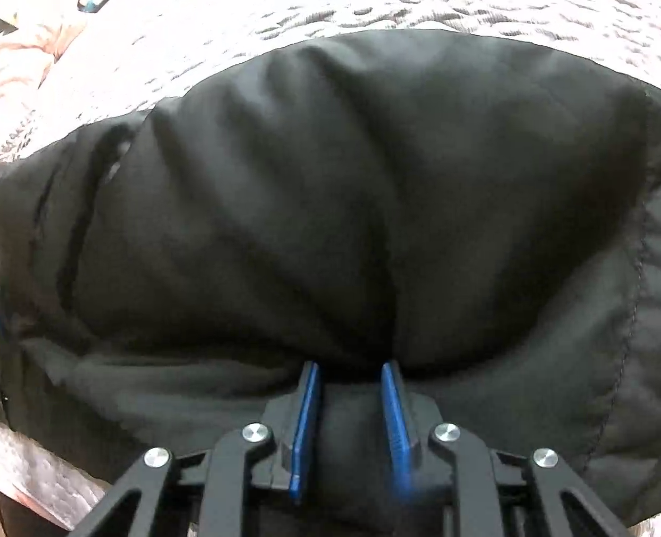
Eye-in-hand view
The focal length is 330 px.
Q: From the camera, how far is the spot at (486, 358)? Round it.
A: 9 centimetres
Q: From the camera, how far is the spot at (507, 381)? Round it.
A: 9 centimetres
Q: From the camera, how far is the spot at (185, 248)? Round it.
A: 10 centimetres
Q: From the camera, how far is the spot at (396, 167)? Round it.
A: 10 centimetres
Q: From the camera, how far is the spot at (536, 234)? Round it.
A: 9 centimetres
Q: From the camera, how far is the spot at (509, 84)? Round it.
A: 9 centimetres
